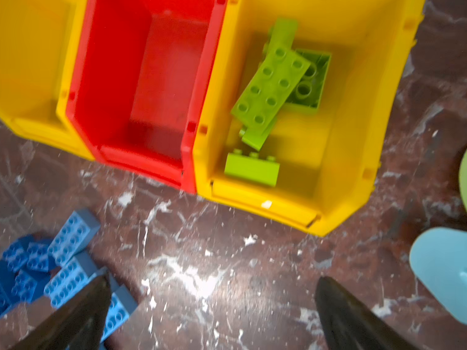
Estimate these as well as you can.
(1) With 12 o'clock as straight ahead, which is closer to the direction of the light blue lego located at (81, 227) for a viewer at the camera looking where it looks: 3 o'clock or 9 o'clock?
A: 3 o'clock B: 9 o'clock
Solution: B
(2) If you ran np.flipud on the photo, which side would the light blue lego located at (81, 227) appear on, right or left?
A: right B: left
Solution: B
